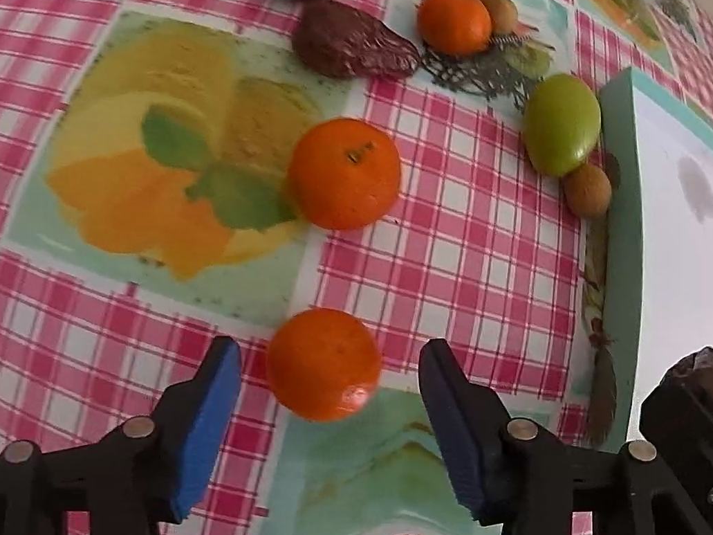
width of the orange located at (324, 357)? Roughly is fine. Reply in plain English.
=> 3 cm or so.
